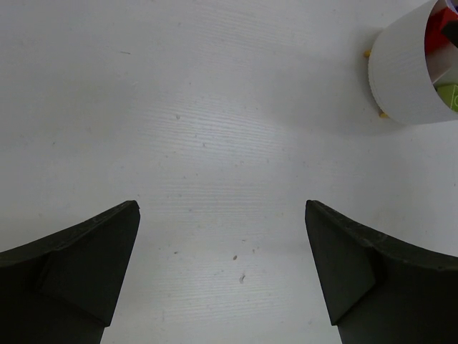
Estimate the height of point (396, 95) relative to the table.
Approx. 0.051 metres
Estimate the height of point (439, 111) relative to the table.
Approx. 0.083 metres
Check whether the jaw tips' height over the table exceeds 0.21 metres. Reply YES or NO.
NO
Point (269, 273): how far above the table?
Approx. 0.000 metres
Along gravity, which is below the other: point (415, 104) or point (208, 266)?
Point (208, 266)
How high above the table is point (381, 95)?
Approx. 0.031 metres
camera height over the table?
Approx. 0.308 metres
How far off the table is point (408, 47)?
Approx. 0.079 metres
